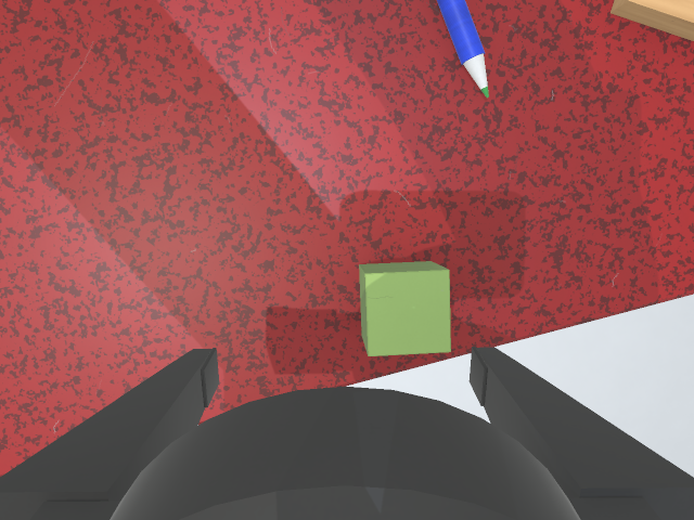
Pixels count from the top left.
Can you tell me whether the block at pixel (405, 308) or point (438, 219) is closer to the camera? The block at pixel (405, 308), I think.
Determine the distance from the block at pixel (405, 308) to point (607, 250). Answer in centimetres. Roughly 10.1 centimetres.
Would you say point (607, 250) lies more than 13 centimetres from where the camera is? Yes
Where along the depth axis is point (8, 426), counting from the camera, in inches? Roughly 8.0 inches from the viewpoint.
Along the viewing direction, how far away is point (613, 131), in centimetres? 20.3 centimetres.
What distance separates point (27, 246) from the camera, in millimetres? Roughly 197 millimetres.
